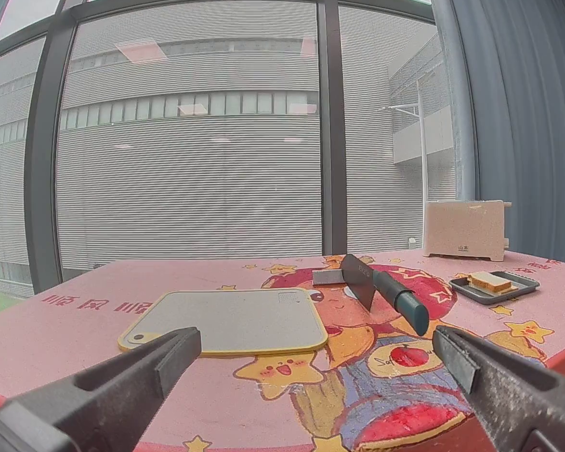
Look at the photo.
Q: is the camera less than 20 inches away from the surface at (387, 42)
True or false?
A: false
Q: Along the viewing direction, how far away is the surface at (141, 73)? Measure in inches. Leave out the unit.
A: 40.5
Q: Can you tell how far the surface at (418, 49) is from the camera? Measure in inches. Leave out the unit.
A: 38.6
Q: Please tell me the depth of the surface at (254, 216) as seen from the camera. Measure in inches. Leave out the unit.
A: 44.9
Q: Please tell me the depth of the surface at (251, 229) as seen from the camera. Measure in inches. Leave out the unit.
A: 45.2
